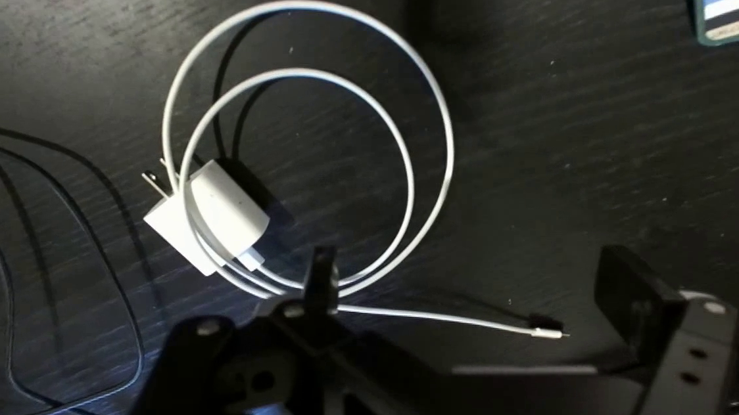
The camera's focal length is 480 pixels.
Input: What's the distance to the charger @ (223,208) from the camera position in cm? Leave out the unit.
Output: 23.6
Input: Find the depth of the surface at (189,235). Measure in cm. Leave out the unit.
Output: 23.8
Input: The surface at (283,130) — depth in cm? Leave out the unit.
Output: 24.5
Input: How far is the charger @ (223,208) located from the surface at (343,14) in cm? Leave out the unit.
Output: 10.7
